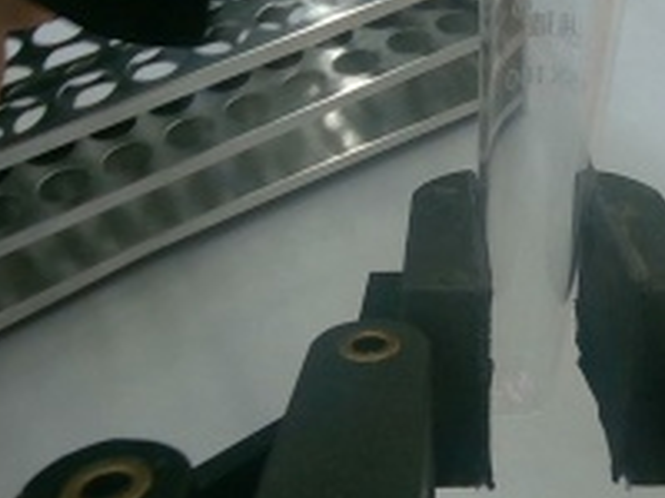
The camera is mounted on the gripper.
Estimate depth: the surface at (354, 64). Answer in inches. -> 11 in
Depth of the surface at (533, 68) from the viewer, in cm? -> 7 cm
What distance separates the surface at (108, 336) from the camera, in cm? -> 28 cm
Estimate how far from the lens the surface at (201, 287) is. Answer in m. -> 0.29 m
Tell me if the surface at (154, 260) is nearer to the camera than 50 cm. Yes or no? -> yes
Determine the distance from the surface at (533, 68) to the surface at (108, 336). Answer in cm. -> 24 cm
